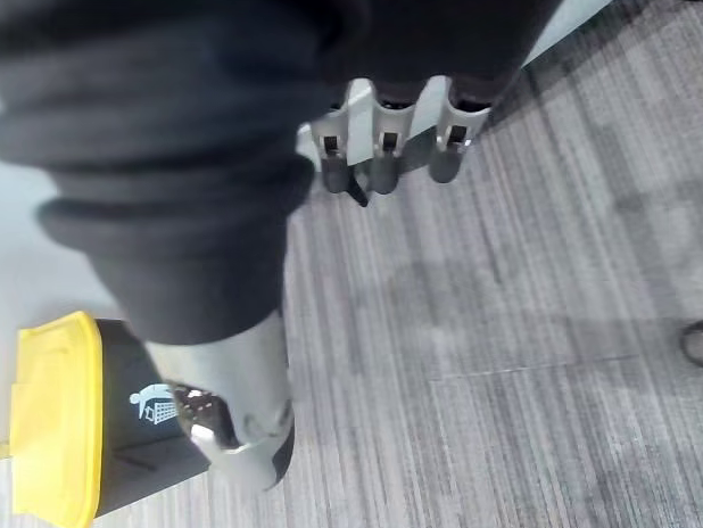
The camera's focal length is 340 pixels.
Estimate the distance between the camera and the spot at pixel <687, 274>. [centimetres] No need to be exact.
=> 45
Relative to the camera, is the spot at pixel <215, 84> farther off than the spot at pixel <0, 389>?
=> No
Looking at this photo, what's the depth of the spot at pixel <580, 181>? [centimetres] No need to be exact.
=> 55
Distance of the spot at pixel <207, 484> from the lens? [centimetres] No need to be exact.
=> 90
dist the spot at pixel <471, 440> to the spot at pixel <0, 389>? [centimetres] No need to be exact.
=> 91
